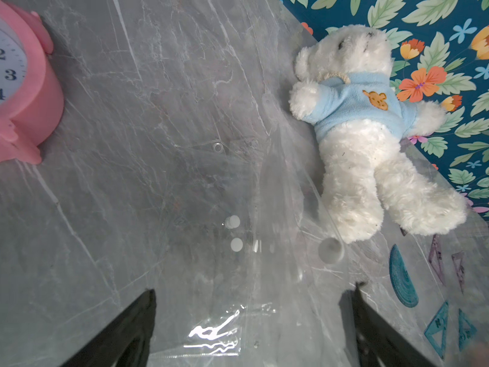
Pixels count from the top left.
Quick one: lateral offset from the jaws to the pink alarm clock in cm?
Left: 15.3 cm.
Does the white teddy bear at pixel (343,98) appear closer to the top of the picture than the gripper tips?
Yes.
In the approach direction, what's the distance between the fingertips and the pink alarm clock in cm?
7.8 cm.
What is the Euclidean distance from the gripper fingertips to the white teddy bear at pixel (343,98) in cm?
25.5 cm.
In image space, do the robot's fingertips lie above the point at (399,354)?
Yes.
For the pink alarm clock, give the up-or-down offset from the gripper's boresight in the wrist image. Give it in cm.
Up: 7.2 cm.
